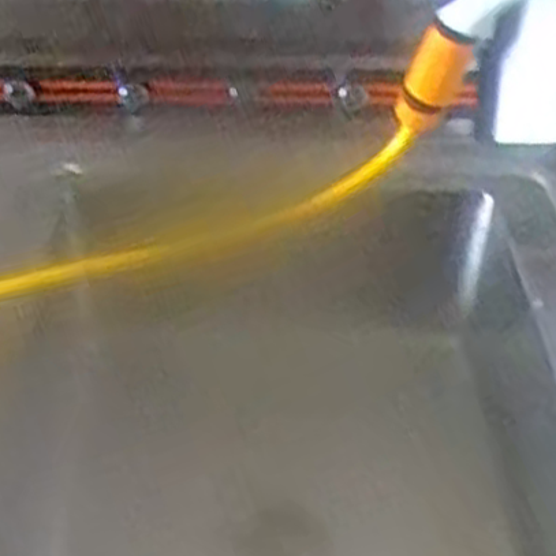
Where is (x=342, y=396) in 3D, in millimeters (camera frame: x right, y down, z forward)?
(68, 126, 1023)

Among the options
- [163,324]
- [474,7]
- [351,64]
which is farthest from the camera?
[351,64]

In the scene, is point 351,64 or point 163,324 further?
point 351,64

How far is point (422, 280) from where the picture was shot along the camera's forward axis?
3.371 ft

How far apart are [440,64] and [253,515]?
0.539 meters

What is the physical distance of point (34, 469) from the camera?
0.952 metres

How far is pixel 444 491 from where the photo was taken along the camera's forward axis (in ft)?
3.349

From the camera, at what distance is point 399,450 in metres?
1.019

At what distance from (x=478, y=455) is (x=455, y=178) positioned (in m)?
0.293

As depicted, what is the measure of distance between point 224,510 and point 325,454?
122 mm

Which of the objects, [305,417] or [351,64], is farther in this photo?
[351,64]

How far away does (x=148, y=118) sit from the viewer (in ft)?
4.557

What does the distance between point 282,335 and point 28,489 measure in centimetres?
30.1

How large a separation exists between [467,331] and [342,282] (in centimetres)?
14.4

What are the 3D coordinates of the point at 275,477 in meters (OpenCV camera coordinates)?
(-0.003, 0.210, 1.007)

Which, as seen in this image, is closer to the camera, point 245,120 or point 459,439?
point 459,439

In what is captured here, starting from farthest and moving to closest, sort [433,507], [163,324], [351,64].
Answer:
[351,64] → [433,507] → [163,324]

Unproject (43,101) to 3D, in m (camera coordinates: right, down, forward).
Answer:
(-0.320, -0.240, 1.342)

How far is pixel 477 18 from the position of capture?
0.652 meters

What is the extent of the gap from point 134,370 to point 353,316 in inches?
9.58

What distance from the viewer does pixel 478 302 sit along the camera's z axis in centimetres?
102.0

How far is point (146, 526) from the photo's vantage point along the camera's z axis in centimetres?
99.8

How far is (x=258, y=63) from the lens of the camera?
1408 millimetres
